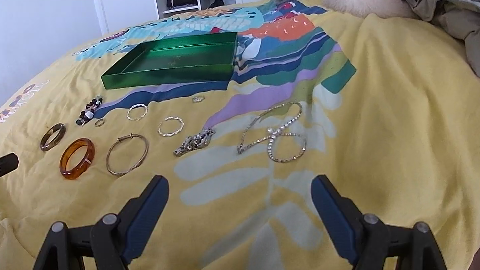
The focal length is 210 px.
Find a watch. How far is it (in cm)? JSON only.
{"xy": [194, 143], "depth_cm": 25.5}
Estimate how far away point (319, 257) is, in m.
0.12
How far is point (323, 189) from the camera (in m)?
0.09
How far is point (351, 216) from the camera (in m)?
0.07
